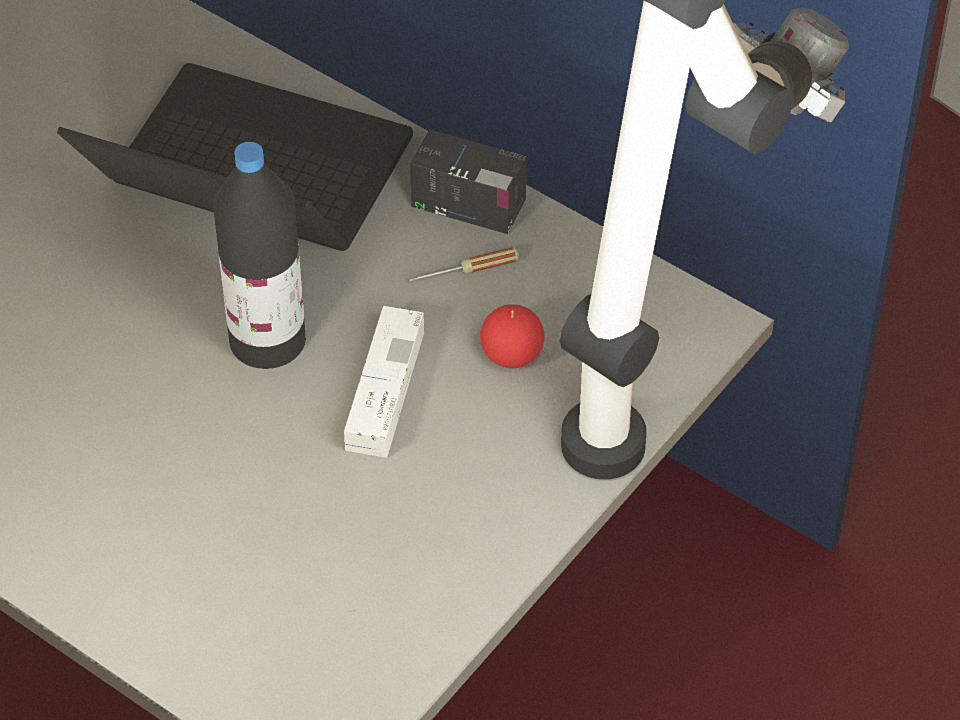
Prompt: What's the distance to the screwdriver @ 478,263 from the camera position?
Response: 10.1 feet.

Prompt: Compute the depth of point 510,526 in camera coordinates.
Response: 9.3 feet.

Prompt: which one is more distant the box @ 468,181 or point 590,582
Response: Point 590,582.

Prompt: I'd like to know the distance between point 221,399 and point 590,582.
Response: 3.0 feet.

